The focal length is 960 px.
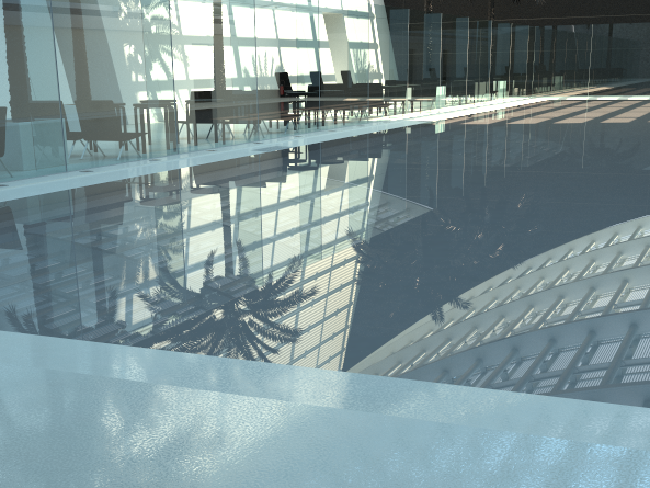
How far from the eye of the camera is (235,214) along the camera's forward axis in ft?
30.7

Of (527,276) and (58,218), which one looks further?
(58,218)

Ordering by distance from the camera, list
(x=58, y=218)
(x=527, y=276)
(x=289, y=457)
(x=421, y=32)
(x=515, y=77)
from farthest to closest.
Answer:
1. (x=515, y=77)
2. (x=421, y=32)
3. (x=58, y=218)
4. (x=527, y=276)
5. (x=289, y=457)

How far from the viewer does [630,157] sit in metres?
14.5

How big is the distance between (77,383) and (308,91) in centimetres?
1651

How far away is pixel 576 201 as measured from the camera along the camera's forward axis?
9922 millimetres

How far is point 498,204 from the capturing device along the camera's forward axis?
32.1ft

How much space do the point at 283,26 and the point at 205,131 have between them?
3540mm

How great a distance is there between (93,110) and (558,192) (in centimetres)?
663

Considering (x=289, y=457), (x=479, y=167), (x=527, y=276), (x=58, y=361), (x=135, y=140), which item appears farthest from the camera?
(x=135, y=140)

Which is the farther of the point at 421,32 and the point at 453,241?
the point at 421,32

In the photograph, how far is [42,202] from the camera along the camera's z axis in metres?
10.5

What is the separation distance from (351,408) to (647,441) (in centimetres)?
113

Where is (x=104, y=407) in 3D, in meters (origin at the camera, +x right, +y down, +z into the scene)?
(-0.89, 0.66, 3.79)

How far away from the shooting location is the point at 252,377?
14.0 feet

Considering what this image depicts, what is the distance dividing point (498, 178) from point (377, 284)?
20.4 feet

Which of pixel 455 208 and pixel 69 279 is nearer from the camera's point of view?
pixel 69 279

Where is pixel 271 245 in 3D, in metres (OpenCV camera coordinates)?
(-0.43, 0.02, 7.68)

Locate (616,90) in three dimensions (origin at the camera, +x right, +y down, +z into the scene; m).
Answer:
(11.25, -5.81, 38.57)

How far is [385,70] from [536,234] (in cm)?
1673

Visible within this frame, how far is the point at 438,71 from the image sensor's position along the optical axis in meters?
28.2

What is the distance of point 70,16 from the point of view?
13157mm

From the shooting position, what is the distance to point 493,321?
5231 mm
